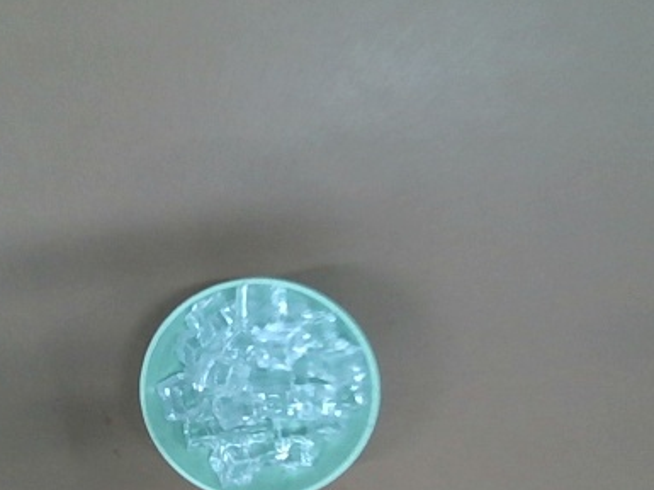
- Please tell me the depth of the pale green dish as seen from the camera.
- 14.6 inches
- teleop here, will the ice fit between the pads at 10 inches open? (yes/no)
- yes
- Camera-to-ice range?
- 15.0 inches
